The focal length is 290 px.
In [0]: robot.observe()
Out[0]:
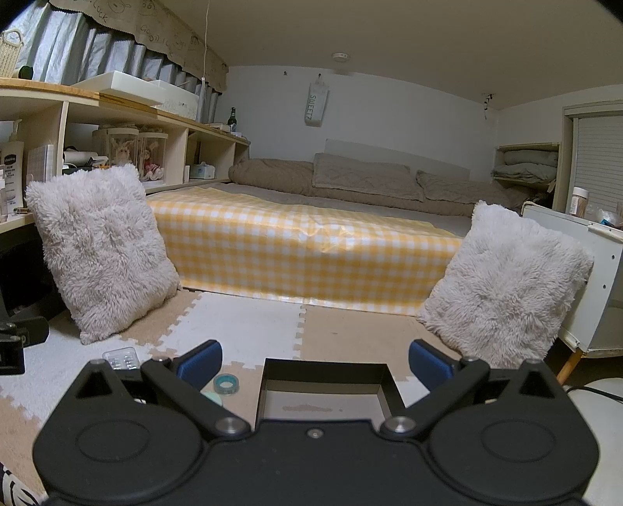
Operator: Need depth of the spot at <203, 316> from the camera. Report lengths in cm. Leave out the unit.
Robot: 65.3
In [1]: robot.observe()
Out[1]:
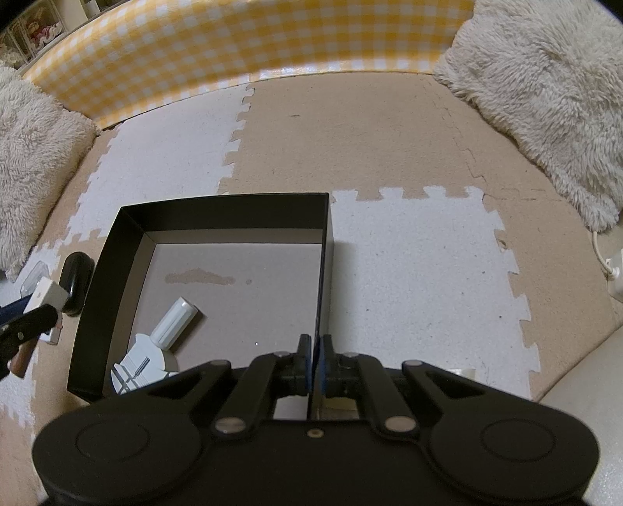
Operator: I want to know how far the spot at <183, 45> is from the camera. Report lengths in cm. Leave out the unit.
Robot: 31.9
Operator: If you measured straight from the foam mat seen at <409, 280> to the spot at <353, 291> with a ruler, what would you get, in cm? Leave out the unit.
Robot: 4.9
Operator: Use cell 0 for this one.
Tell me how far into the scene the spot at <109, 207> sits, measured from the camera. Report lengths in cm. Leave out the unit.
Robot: 50.5
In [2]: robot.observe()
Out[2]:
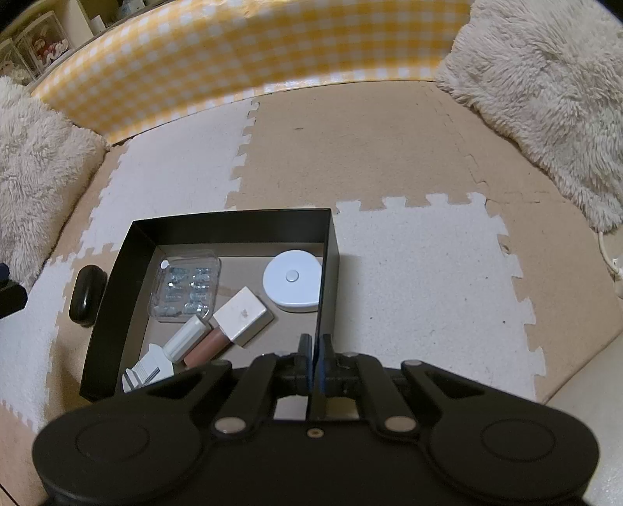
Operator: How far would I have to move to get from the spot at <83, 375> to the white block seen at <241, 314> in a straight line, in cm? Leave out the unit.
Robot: 15.5
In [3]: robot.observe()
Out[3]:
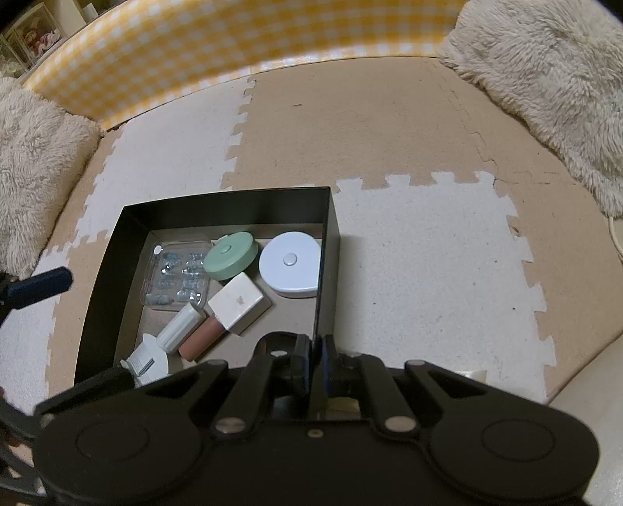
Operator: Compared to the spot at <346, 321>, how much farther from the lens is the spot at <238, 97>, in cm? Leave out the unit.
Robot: 16.0
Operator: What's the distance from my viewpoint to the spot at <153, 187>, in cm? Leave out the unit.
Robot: 32.8
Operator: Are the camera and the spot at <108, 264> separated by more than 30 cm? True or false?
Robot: false
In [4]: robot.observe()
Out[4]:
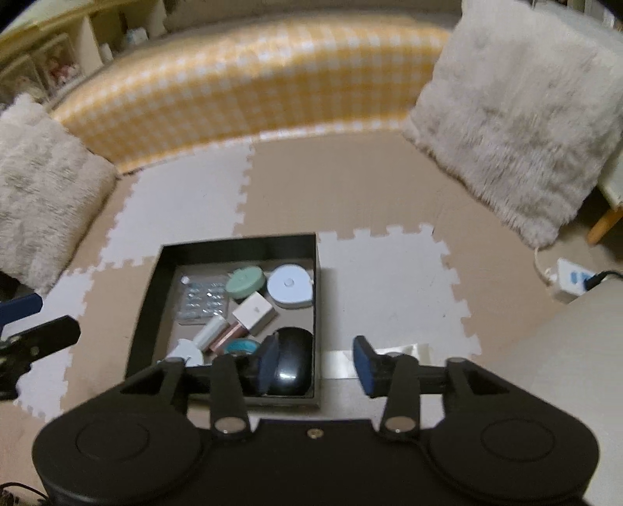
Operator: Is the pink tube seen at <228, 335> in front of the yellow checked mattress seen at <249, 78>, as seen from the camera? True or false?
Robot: true
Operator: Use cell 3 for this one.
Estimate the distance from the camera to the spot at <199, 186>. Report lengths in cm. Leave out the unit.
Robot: 30.9
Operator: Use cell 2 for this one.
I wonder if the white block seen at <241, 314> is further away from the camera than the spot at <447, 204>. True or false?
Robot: false
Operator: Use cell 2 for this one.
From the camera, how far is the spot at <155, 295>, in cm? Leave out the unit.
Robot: 27.2
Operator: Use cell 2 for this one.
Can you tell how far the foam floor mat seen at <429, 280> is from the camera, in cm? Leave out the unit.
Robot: 24.1
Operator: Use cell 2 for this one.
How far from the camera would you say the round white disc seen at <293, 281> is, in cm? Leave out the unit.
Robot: 23.8
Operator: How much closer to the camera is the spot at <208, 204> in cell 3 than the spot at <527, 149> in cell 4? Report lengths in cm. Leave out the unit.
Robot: 8.2
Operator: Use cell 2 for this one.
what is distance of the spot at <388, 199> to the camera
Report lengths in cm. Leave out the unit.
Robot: 28.8
